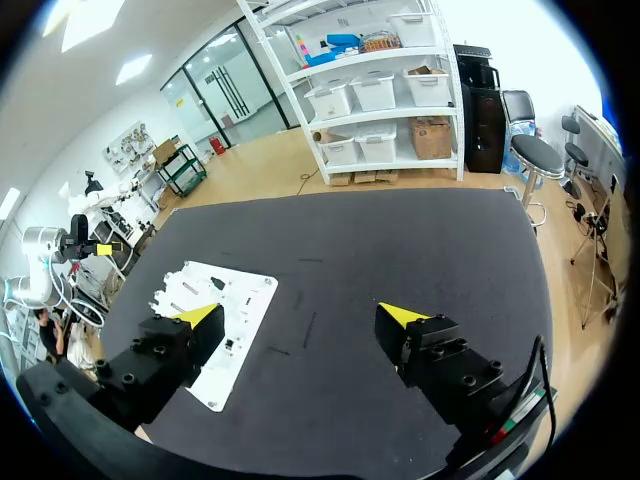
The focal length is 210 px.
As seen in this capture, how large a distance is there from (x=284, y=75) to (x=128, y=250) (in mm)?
2758

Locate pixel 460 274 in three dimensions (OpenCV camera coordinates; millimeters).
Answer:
(217, 58, 242)

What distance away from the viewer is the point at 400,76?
106.7 cm

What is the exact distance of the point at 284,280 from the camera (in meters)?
0.358

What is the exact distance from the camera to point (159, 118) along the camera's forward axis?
9.261ft

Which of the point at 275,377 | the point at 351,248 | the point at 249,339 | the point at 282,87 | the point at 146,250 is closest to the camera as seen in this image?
the point at 275,377

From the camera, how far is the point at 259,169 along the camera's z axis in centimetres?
242.1

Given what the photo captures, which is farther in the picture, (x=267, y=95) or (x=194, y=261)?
(x=267, y=95)

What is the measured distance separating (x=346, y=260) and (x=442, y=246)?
0.522 ft

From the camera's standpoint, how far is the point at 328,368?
23.3 cm

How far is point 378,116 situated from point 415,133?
27.7 cm

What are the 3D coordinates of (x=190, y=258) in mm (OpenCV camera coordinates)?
(-322, 68, 513)

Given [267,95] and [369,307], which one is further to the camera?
[267,95]

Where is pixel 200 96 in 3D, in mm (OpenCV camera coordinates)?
(-1897, -2415, 2786)

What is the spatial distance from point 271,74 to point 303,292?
326.2 cm

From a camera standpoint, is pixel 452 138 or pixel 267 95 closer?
pixel 452 138

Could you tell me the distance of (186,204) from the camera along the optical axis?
8.979 feet

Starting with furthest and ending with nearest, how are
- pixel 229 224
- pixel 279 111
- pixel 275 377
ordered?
1. pixel 279 111
2. pixel 229 224
3. pixel 275 377

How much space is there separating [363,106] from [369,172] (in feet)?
1.791

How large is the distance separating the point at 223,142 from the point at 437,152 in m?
3.561

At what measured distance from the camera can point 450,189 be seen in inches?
13.65

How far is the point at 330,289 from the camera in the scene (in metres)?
0.314

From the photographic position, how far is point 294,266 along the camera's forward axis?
371 millimetres
